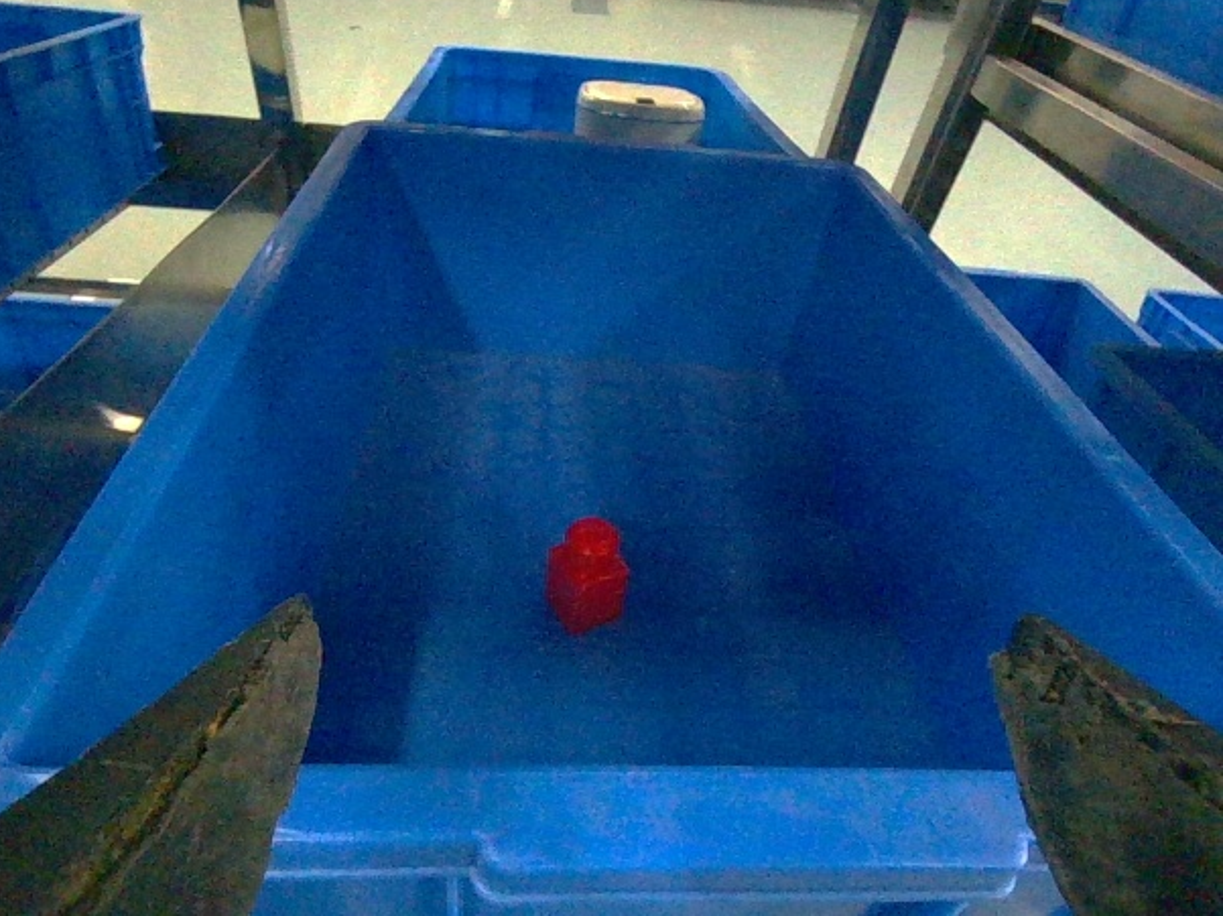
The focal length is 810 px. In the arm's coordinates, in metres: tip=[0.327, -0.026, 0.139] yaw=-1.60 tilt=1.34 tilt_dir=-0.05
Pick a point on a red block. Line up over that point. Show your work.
Red block: at (584, 569)
Spot straight below the gripper: (591, 877)
Gap right in the image ≈ 0.007 m
Gap up in the image ≈ 0.192 m
Image right, in the arm's axes = (cos(yaw), sin(yaw)) = (cos(-1.60), sin(-1.60)) = (-0.029, -1.000)
Image up, in the arm's axes = (-sin(yaw), cos(yaw)) = (1.000, -0.029)
Move = gap right × image right + gap up × image up = 0.007 × (-0.029, -1.000) + 0.192 × (1.000, -0.029) = (0.192, -0.013) m
New position = tip + move = (0.327, -0.026) + (0.192, -0.013) = (0.519, -0.039) m
Length of the move = √(0.192² + (-0.013)²) = 0.192 m
Lined up already (within 0.02 m)? 0.192 ≥ 0.02, so no
